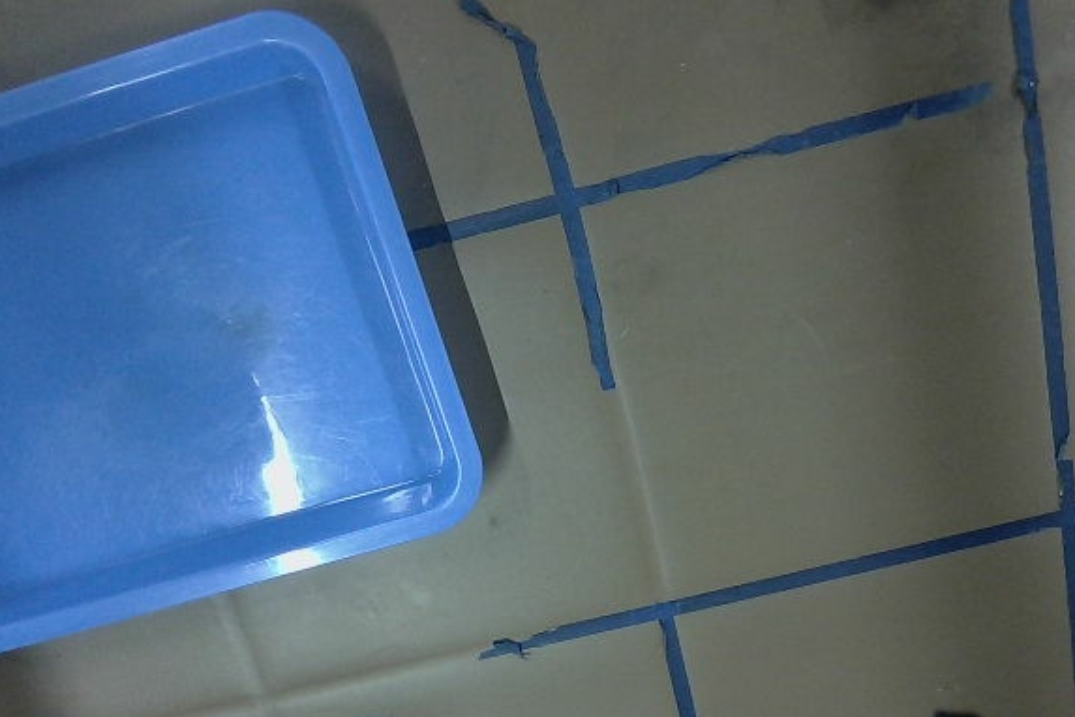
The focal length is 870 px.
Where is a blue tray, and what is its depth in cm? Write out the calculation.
Location: (226, 402)
Endpoints: (100, 62), (243, 585)
Apparent span = sqrt((243 - 100)**2 + (585 - 62)**2) = 542 px
Actual span ~ 26.4 cm
Depth = focal length * actual span / apparent span = 870 * 26.4 / 542 = 42.4 cm
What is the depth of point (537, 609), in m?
0.510
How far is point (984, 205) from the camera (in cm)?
45.1
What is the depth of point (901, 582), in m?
0.509
